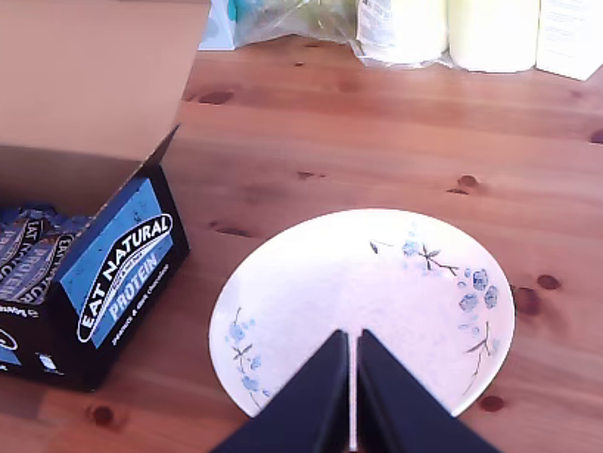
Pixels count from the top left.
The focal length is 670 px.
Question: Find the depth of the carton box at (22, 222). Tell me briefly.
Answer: In camera coordinates, the carton box at (22, 222) has a depth of 58.3 centimetres.

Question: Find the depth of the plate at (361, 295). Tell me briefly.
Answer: In camera coordinates, the plate at (361, 295) has a depth of 47.1 centimetres.

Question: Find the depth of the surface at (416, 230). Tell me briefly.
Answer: In camera coordinates, the surface at (416, 230) has a depth of 48.2 centimetres.

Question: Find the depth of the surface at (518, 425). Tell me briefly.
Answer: In camera coordinates, the surface at (518, 425) has a depth of 38.7 centimetres.

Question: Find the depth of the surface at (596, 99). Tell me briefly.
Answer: In camera coordinates, the surface at (596, 99) has a depth of 62.3 centimetres.

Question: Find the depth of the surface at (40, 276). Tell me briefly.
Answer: In camera coordinates, the surface at (40, 276) has a depth of 52.3 centimetres.

